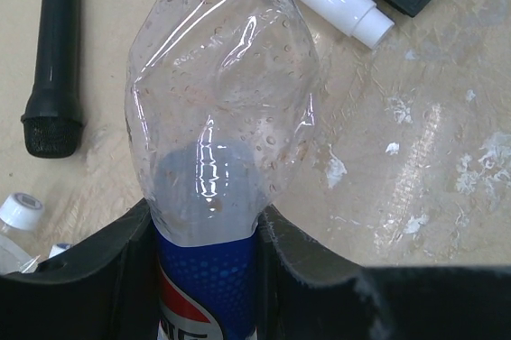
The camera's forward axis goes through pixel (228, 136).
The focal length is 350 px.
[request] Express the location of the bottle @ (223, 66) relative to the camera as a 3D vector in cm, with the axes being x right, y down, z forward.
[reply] (-0.1, -1.7, 8.4)
